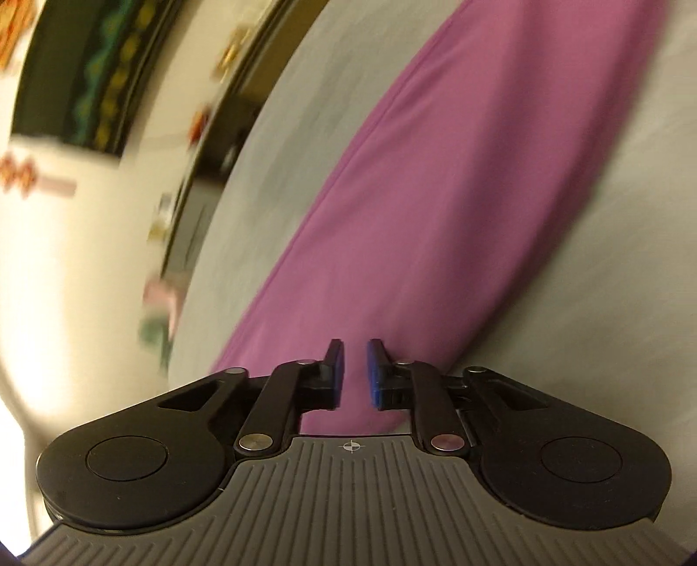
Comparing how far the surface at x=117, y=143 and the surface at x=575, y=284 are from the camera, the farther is the surface at x=117, y=143.
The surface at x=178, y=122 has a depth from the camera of 1.42m.
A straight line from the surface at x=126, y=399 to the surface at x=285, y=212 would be 3.72m long.
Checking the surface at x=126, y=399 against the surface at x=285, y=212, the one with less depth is the surface at x=285, y=212.
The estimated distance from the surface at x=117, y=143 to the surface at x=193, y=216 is 0.63m.
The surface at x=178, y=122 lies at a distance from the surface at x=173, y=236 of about 0.64m.
